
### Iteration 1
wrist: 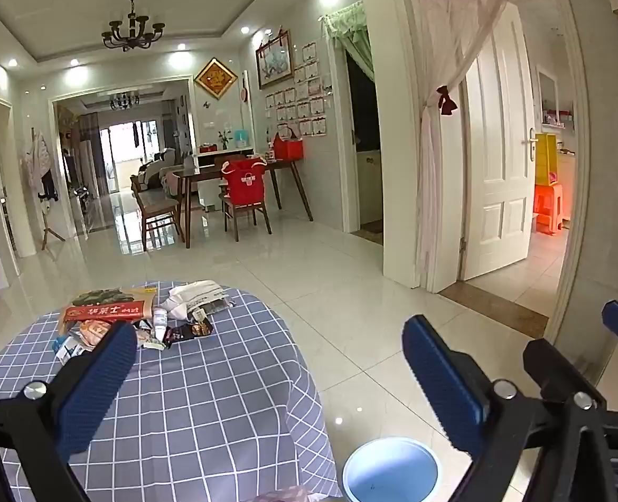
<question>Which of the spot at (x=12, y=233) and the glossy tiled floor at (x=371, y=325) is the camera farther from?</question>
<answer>My answer is the spot at (x=12, y=233).</answer>
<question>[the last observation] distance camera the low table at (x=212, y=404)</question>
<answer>The camera is 1.2 feet from the low table at (x=212, y=404).</answer>
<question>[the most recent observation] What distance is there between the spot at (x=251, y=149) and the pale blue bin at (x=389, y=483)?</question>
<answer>Straight line: 15.0 feet.</answer>

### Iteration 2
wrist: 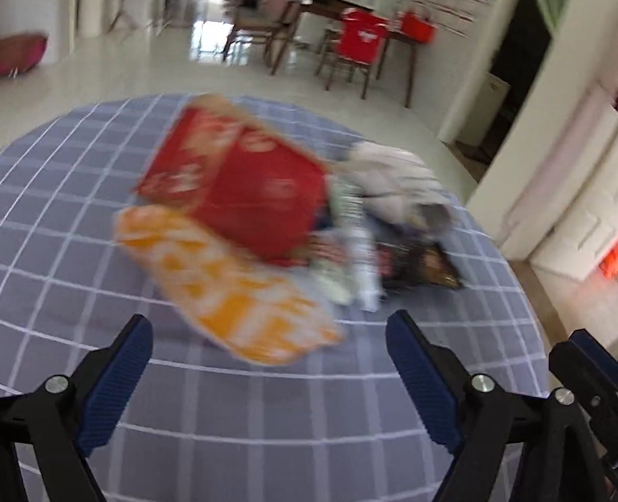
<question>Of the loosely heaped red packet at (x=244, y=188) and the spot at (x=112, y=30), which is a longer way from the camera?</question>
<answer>That's the spot at (x=112, y=30).</answer>
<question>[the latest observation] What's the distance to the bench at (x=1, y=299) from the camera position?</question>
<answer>0.4 feet or so.</answer>
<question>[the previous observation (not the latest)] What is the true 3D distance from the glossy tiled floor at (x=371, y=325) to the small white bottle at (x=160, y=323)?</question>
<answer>approx 4.5 feet</answer>
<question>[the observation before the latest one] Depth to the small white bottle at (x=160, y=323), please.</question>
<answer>Maybe 1.6 feet.</answer>
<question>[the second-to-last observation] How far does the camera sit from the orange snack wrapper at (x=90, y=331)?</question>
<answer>Its depth is about 1.4 feet.</answer>
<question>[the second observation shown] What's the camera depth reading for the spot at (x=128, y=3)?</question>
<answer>Its depth is about 8.5 feet.</answer>
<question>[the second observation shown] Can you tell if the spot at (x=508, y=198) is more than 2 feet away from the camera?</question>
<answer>Yes.</answer>
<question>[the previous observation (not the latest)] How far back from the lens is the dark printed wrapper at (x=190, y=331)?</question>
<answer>Depth: 1.7 feet.</answer>
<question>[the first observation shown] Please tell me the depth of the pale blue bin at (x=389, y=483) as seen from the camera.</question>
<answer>Around 2.5 feet.</answer>
